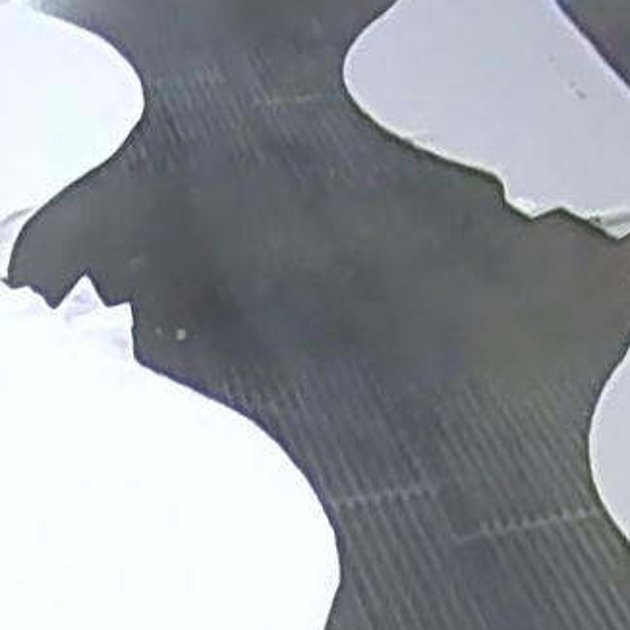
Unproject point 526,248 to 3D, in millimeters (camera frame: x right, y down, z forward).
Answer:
(180, -57, 1163)

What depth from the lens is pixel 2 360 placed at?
3.106 ft

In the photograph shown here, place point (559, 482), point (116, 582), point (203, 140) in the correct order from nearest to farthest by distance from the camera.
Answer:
point (116, 582)
point (559, 482)
point (203, 140)

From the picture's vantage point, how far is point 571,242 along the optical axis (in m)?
1.184

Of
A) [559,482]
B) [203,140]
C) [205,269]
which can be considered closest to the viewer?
[559,482]

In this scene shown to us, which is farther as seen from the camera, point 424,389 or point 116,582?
point 424,389

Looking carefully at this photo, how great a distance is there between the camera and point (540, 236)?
118.3cm

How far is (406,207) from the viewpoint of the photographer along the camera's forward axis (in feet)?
3.819

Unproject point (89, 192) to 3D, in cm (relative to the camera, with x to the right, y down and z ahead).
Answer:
(-18.8, -10.3, 111.7)

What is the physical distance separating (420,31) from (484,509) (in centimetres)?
68.3

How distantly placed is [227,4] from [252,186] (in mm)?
451

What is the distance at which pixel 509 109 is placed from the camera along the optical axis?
1310 millimetres

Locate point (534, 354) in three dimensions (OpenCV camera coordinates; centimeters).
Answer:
(16.7, 3.0, 103.7)

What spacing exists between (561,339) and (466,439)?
0.151m

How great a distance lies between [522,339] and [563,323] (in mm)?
47

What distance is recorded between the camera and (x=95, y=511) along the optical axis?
881mm

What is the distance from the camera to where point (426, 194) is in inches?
46.93

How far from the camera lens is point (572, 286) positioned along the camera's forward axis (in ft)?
3.663

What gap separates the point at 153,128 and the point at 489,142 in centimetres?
31.8

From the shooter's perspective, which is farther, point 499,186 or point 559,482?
point 499,186

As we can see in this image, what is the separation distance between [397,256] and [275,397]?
0.196 m

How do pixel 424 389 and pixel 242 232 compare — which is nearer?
pixel 424 389

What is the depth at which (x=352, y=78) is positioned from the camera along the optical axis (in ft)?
4.386
